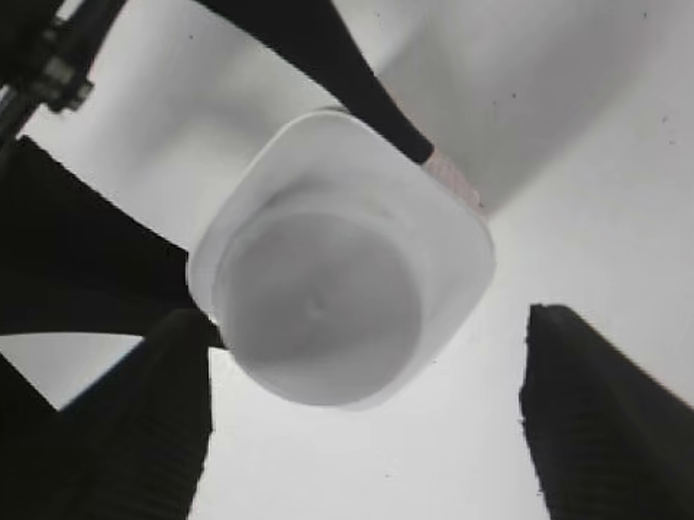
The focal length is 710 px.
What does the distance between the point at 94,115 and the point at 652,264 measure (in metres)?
0.202

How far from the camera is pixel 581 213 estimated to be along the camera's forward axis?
9.30 inches

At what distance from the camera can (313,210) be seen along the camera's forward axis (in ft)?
0.426

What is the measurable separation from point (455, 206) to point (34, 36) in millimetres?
87

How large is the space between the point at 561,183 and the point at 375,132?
0.103 metres

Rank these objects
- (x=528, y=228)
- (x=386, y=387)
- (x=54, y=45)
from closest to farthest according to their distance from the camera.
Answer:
(x=54, y=45) < (x=386, y=387) < (x=528, y=228)

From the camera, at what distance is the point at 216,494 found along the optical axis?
0.290 m

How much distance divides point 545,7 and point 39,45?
16.2 centimetres

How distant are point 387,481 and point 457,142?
130 millimetres

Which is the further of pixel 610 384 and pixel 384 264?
pixel 384 264

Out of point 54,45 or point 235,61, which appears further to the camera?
point 235,61

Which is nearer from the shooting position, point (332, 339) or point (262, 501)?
point (332, 339)

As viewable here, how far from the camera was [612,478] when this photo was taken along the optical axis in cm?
8.5

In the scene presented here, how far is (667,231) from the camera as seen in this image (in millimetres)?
233

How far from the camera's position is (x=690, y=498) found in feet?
0.224

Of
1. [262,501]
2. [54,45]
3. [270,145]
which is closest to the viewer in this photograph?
[54,45]

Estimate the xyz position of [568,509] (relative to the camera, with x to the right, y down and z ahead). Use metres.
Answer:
(0.031, 0.035, 0.102)

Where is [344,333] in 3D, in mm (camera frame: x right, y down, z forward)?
(0, 14, 132)

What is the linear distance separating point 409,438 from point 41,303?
0.519 ft

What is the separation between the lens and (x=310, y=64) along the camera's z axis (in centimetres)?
14.2

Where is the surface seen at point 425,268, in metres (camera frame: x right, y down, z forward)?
(0.015, 0.002, 0.134)

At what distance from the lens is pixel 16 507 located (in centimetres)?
7.1

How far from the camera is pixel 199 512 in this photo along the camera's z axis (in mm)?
294
